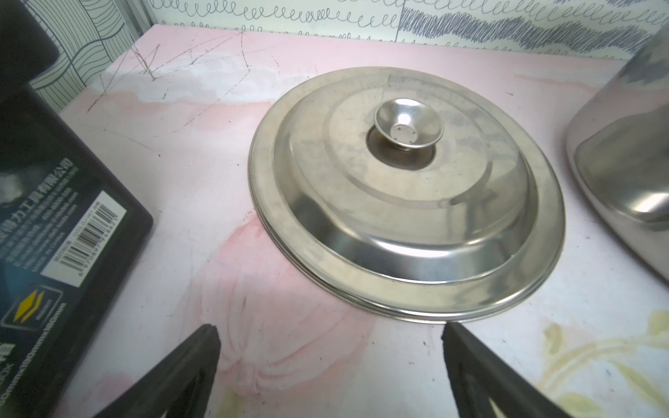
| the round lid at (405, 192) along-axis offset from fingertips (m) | 0.09 |
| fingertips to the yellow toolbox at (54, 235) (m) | 0.12 |
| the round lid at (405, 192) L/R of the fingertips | right |
